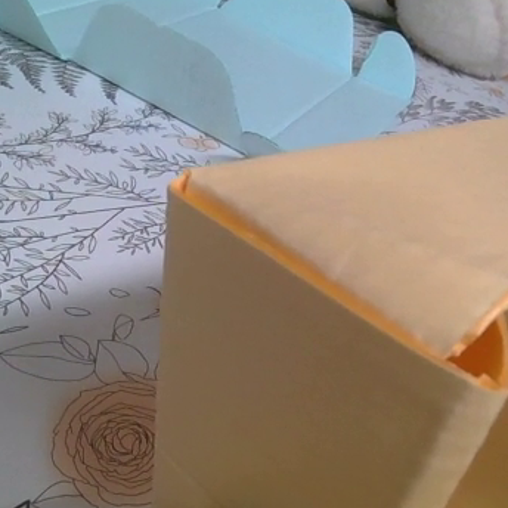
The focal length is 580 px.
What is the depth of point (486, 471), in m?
0.177
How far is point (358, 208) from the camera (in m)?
0.064
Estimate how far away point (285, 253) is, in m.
0.060
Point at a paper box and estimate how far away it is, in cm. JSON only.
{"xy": [344, 279], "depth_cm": 5.6}
